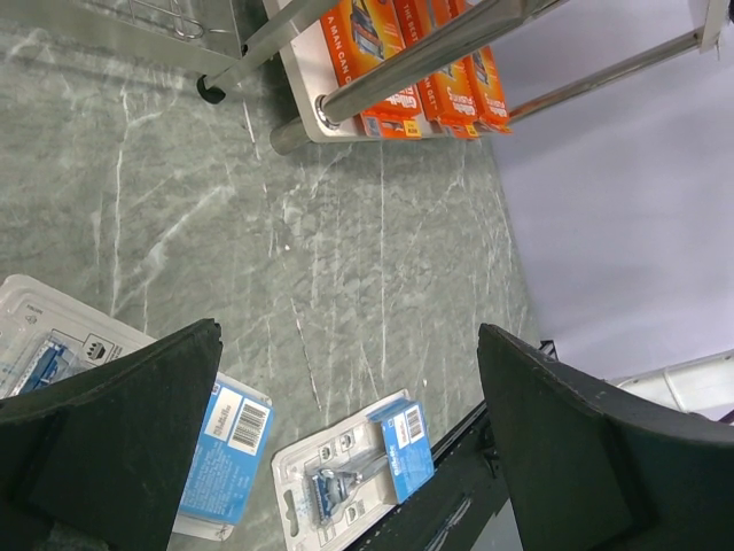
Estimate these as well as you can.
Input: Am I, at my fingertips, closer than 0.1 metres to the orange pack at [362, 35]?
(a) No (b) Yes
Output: a
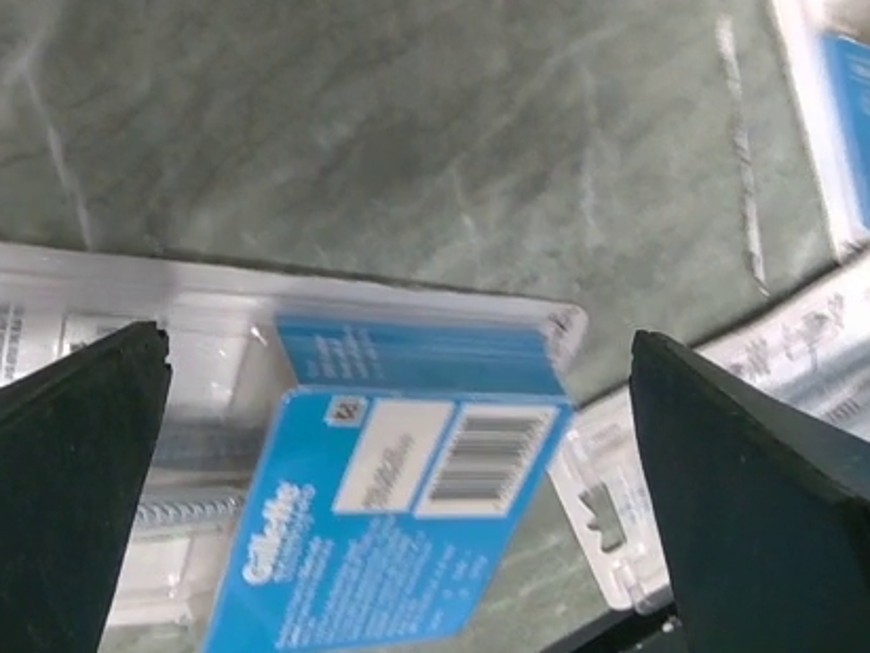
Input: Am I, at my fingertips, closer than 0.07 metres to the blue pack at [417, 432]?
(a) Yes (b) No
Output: a
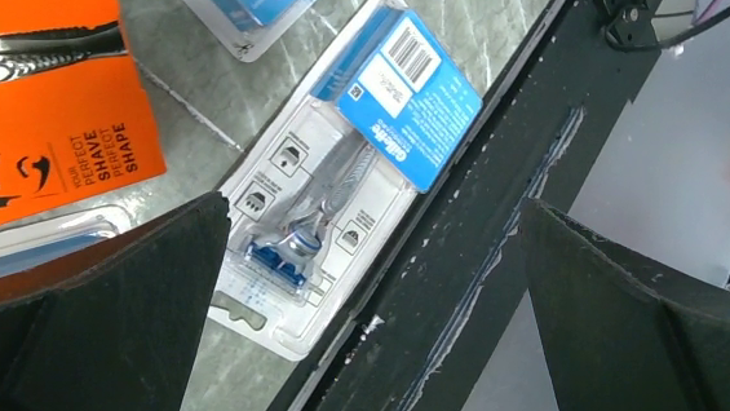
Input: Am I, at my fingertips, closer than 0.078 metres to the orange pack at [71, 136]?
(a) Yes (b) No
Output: b
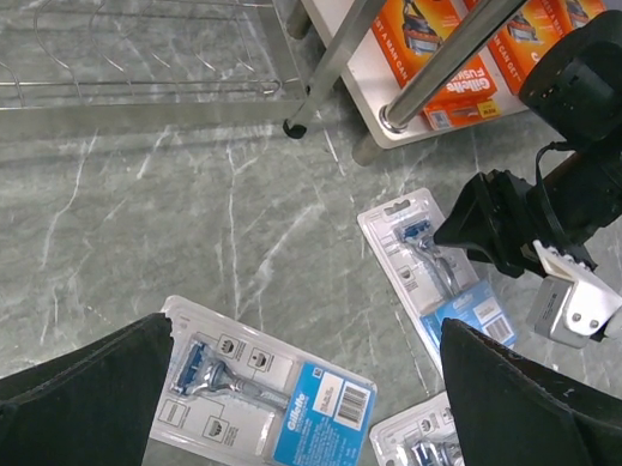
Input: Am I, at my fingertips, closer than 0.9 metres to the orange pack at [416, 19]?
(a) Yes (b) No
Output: a
